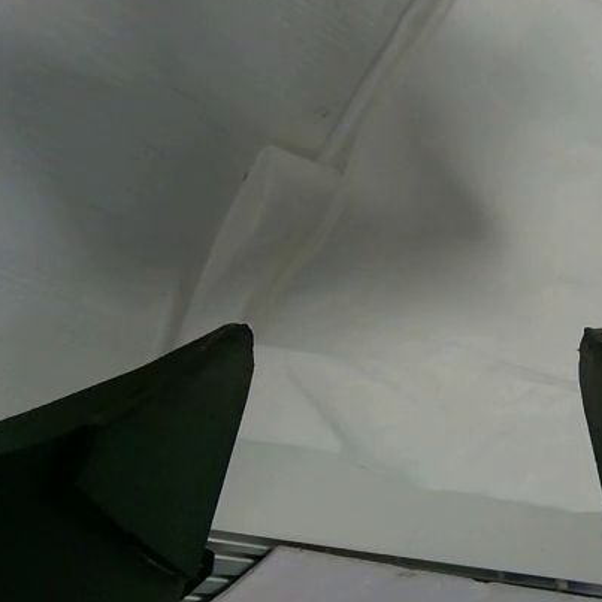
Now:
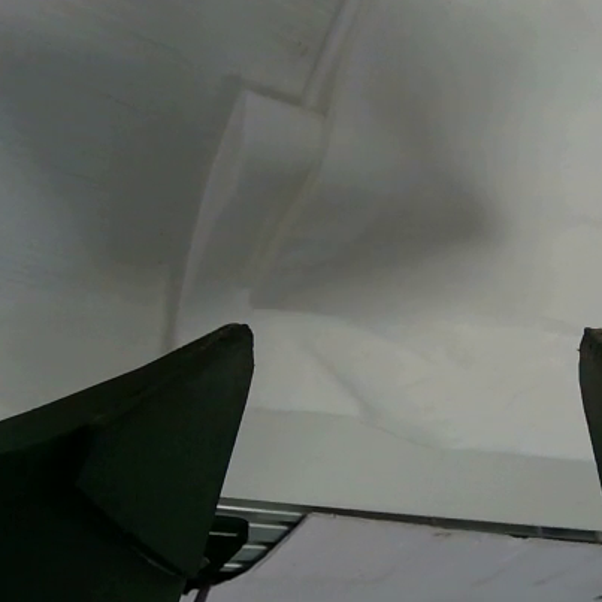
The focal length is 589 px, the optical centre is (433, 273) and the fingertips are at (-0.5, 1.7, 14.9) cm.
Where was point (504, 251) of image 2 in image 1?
[491, 299]
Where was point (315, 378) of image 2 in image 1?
[298, 411]
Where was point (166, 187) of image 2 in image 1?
[181, 225]
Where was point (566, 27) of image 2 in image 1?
[565, 111]
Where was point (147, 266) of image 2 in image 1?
[151, 297]
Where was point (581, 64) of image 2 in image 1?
[576, 143]
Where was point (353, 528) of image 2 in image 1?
[318, 563]
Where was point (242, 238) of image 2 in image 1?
[248, 278]
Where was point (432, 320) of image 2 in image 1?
[416, 362]
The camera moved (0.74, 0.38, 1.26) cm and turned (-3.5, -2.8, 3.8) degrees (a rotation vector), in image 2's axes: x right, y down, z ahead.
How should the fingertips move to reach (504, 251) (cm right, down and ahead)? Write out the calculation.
Same point in image 1: (491, 299)
Lens distortion: small
Corrected for the turn = (491, 299) rotated by (3.5, 2.8, -3.8) degrees = (521, 258)
Disparity in x = 521 - 504 = 17 px
Pixels from centre = 521 - 433 = 88 px
Depth = (focal length * move right - pixels from centre * move ahead) / disparity = (589 * 0.74 - 88 * 1.26) / 17 = (435.86 - 110.88) / 17 = 324.98 / 17 = 19.1 cm
Right of the camera = (x - centre x) * depth / focal length = (504 - 433) * 19.1 / 589 = 2.3 cm
Down from the camera = (y - centre y) * depth / focal length = (251 - 273) * 19.1 / 589 = -0.7 cm
Offset = (right, down, depth) - fingertips = (2.3, -0.7, 19.1) - (-0.5, 1.7, 14.9) = (2.8, -2.4, 4.2) cm
Is that point where the fingertips would close? no
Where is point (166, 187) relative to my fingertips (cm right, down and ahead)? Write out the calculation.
Same point in image 1: (181, 225)
Lens distortion: small
Corrected for the turn = (181, 225) rotated by (3.5, 2.8, -3.8) degrees = (209, 206)
Disparity in x = 209 - 166 = 43 px
Pixels from centre = 209 - 433 = -224 px
Depth = (focal length * move right - pixels from centre * move ahead) / disparity = (589 * 0.74 - (-224) * 1.26) / 43 = (435.86 - (-282.24)) / 43 = 718.1 / 43 = 16.7 cm
Right of the camera = (x - centre x) * depth / focal length = (166 - 433) * 16.7 / 589 = -7.6 cm
Down from the camera = (y - centre y) * depth / focal length = (187 - 273) * 16.7 / 589 = -2.4 cm
Offset = (right, down, depth) - fingertips = (-7.6, -2.4, 16.7) - (-0.5, 1.7, 14.9) = (-7.1, -4.1, 1.8) cm
Is that point where the fingertips would close? no
